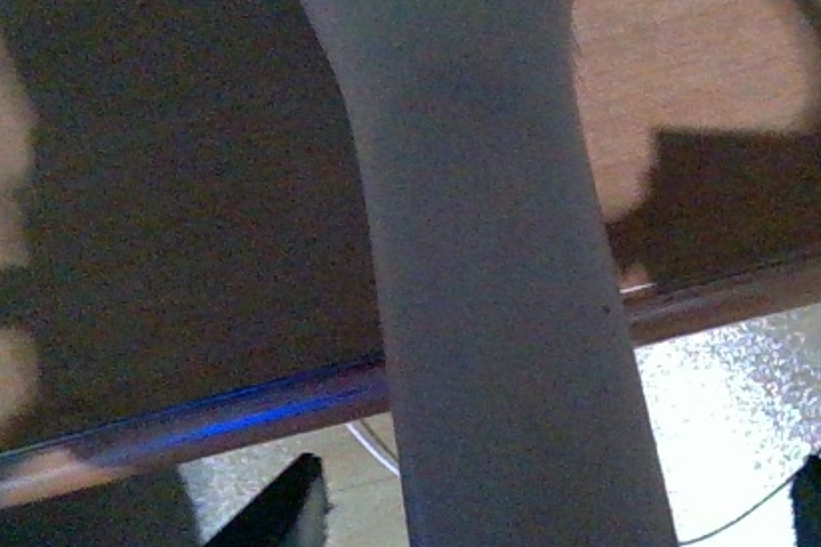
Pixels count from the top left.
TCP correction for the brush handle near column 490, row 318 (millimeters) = left: 8, up: 27
